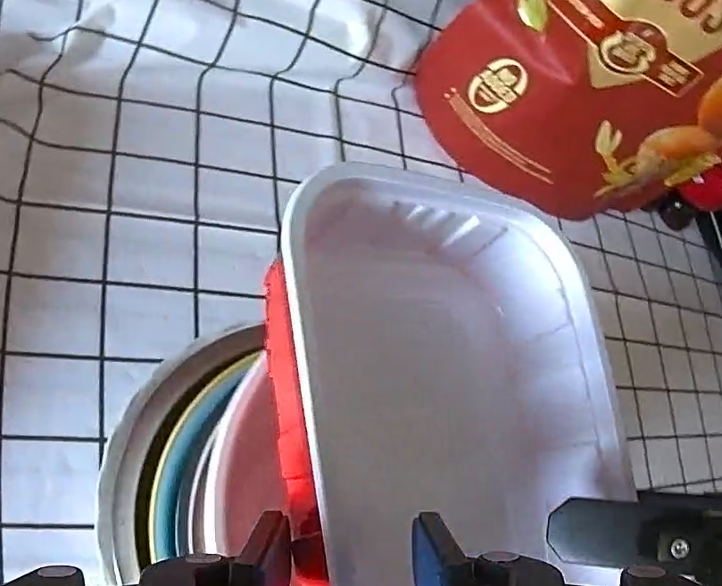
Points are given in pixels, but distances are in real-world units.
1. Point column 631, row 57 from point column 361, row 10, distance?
~17.2 cm
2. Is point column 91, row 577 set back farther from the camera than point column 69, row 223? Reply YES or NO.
NO
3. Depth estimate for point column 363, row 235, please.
Around 19.8 cm.
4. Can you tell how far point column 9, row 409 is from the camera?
I'd say 27.0 cm.
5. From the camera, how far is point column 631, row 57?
The camera is 36.3 cm from point column 631, row 57.
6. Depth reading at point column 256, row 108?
40.9 cm, roughly.
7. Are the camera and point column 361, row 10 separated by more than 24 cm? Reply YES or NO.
YES
